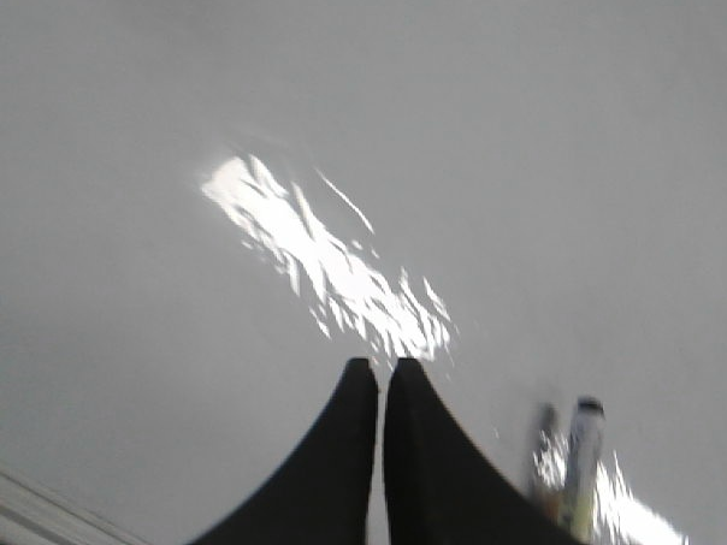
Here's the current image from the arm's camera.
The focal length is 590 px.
The whiteboard at pixel (542,113) lies roughly twenty-six centimetres from the fingertips.
Measured from the camera, the marker at pixel (580,467) is thirty-three centimetres away.
Taken left-right from the claw, the marker at pixel (580,467) is located eleven centimetres right.
In the eye-in-hand camera, the up/down gap between the gripper's aim and the marker at pixel (580,467) is sixteen centimetres down.
